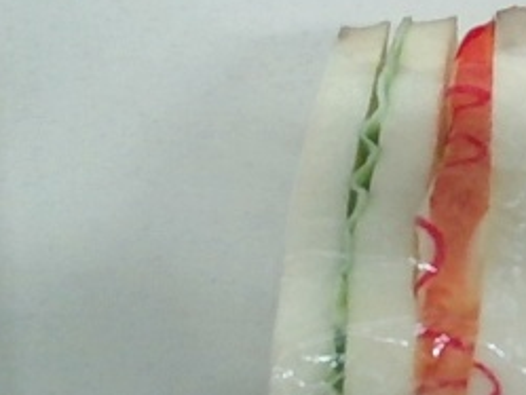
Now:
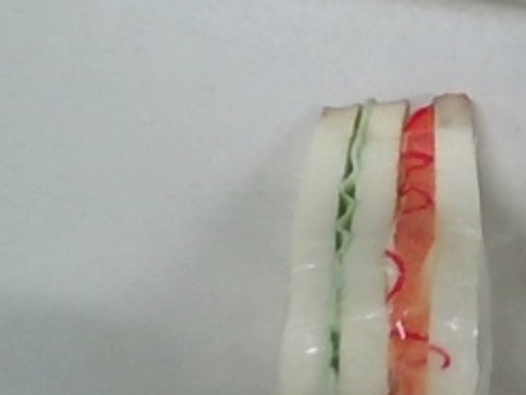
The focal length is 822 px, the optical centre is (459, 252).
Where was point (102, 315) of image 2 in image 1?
[144, 233]
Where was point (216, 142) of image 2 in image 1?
[255, 24]
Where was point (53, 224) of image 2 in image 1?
[82, 134]
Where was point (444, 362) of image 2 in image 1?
moved
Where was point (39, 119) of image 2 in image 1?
[54, 12]
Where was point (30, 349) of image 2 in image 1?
[70, 276]
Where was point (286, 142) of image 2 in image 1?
[335, 18]
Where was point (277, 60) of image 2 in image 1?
out of view
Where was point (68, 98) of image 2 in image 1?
out of view
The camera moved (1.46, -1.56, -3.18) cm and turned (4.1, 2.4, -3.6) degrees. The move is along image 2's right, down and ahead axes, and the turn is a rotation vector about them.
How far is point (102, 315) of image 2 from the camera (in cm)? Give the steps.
Same point in image 1: (144, 233)
Lens distortion: small
Without the rotation = (144, 233) rotated by (-4.1, -2.4, 3.6) degrees = (104, 271)
Disparity in y = 271 - 315 = -44 px
Pixels from centre = 271 - 252 = 19 px
Depth = (focal length * move down - pixels from centre * move ahead) / disparity = (822 * (-1.56) - 19 * (-3.18)) / (-44) = (-1282.32 - (-60.42)) / (-44) = -1221.9 / (-44) = 27.8 cm
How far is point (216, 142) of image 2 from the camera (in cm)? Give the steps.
Same point in image 1: (255, 24)
Lens distortion: small
Without the rotation = (255, 24) rotated by (-4.1, -2.4, 3.6) degrees = (235, 71)
Disparity in y = 71 - 142 = -71 px
Pixels from centre = 71 - 252 = -181 px
Depth = (focal length * move down - pixels from centre * move ahead) / disparity = (822 * (-1.56) - (-181) * (-3.18)) / (-71) = (-1282.32 - 575.58) / (-71) = -1857.9 / (-71) = 26.2 cm
